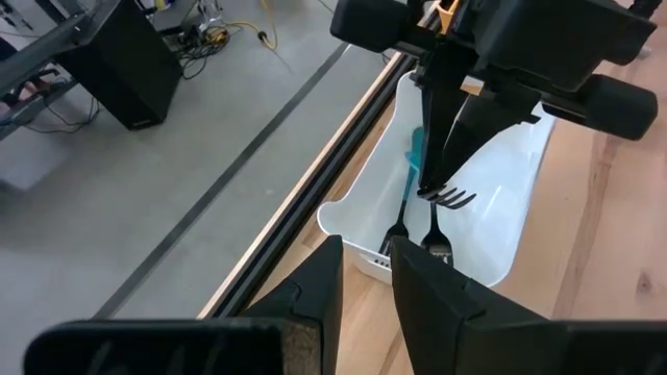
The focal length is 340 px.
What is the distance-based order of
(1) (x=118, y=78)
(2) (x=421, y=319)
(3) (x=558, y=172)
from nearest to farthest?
(2) (x=421, y=319) → (3) (x=558, y=172) → (1) (x=118, y=78)

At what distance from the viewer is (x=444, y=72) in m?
0.192

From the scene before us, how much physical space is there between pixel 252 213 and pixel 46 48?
1.488 metres

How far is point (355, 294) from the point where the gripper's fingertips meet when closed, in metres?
0.203

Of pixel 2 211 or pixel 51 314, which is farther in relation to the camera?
pixel 2 211

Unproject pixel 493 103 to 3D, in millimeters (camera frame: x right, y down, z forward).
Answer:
(92, -51, 198)

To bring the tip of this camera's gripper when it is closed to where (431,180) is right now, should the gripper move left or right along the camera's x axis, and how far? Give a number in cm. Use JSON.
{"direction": "right", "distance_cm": 5.5}

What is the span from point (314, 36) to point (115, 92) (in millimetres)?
1254

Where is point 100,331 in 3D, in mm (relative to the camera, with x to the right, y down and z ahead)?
(-24, 14, 34)

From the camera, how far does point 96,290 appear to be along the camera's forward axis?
1501 mm

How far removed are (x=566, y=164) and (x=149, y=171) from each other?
79.57 inches

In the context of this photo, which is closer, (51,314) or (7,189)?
(51,314)

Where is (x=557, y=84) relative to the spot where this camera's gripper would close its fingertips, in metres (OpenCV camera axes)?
(0.083, -0.064, 0.031)

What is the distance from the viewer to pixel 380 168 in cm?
33.3

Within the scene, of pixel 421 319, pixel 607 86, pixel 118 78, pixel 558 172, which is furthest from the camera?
pixel 118 78

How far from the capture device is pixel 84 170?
2.063 m

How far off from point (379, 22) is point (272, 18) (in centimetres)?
272.4

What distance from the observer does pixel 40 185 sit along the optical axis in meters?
2.097

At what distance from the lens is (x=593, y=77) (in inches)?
7.32

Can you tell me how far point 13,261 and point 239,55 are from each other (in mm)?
1776

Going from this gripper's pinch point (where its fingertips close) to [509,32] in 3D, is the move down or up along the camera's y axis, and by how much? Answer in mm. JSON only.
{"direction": "up", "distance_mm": 82}

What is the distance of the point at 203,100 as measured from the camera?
7.087ft

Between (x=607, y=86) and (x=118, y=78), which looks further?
(x=118, y=78)

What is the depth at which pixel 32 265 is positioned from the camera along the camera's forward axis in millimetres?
1703

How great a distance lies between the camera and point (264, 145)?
1.759 meters

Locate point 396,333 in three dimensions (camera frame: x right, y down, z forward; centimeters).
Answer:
(4.8, 11.6, 27.1)

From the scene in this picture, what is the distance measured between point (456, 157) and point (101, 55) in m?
2.109
